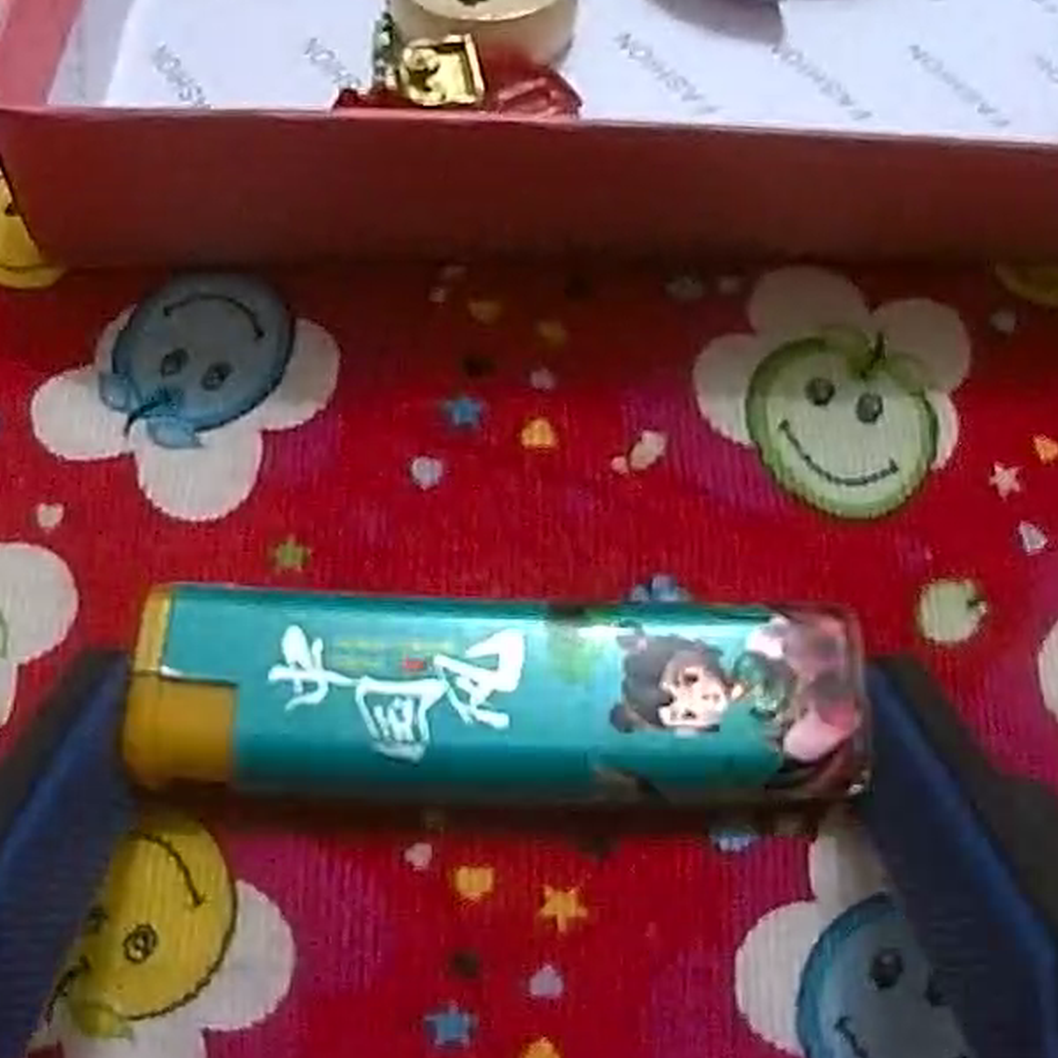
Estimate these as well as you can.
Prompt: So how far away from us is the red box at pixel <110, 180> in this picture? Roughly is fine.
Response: About 5 inches from the camera.

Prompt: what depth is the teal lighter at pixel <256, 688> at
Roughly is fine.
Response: Roughly 4 inches.

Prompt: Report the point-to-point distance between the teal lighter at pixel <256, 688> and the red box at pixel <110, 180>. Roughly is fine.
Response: The distance is about 3 inches.

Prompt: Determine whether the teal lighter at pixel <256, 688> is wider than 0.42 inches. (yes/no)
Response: yes

